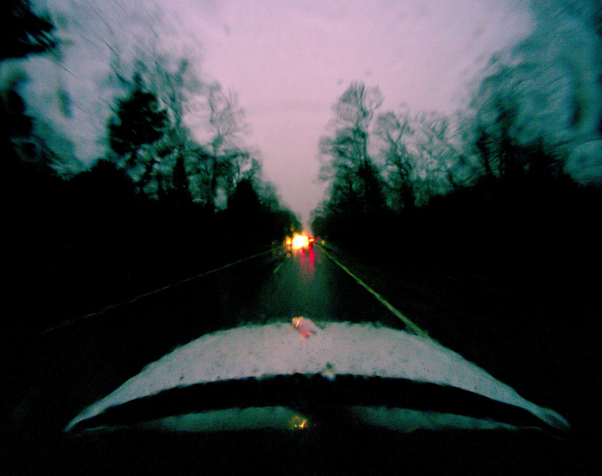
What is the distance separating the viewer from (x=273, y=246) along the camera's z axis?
3778 cm

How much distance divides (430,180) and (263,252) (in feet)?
56.2

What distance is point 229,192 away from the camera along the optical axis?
2957 centimetres

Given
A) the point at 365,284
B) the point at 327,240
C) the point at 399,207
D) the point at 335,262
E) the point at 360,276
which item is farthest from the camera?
the point at 327,240

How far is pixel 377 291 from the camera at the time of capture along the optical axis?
256 inches

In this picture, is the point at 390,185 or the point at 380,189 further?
the point at 380,189

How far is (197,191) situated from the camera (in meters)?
28.1

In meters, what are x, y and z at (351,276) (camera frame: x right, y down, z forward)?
(1.80, 1.55, 8.85)

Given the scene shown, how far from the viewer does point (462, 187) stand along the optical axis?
1352 cm

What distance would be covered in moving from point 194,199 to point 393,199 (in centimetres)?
2012

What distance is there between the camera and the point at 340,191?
44464 mm

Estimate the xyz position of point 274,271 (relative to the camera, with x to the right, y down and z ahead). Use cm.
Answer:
(-141, 157, 1027)

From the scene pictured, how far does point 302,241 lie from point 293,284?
22559 millimetres

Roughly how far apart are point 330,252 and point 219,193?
17025 mm

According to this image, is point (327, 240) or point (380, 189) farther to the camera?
point (327, 240)

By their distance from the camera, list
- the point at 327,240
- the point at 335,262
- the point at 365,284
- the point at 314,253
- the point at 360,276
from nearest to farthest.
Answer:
the point at 365,284 < the point at 360,276 < the point at 335,262 < the point at 314,253 < the point at 327,240

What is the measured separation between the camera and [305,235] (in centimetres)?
2989

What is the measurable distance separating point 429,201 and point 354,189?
89.8 feet

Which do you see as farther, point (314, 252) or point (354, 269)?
point (314, 252)

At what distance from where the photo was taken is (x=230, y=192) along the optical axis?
1161 inches

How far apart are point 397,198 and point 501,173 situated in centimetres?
1290

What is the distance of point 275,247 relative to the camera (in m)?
37.9

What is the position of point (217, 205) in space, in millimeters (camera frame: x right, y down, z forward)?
(-11479, -4050, 29446)
